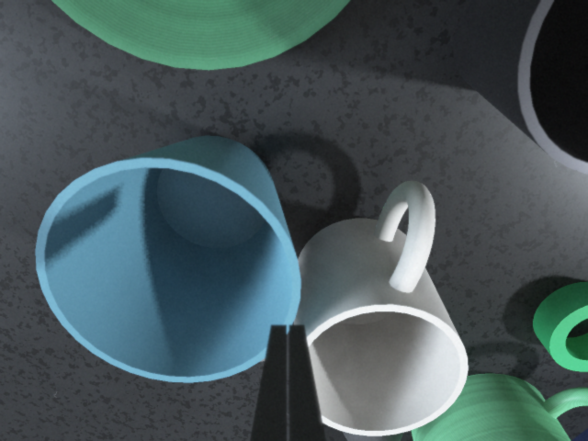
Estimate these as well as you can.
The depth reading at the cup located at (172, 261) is 8 in.
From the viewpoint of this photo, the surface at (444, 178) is 9 in away.
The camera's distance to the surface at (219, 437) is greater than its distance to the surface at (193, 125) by 4 in.
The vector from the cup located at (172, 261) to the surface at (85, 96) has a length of 4 in.
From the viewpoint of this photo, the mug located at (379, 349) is 9 in away.
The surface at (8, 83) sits 8 in from the camera.
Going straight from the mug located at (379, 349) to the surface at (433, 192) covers 4 in.
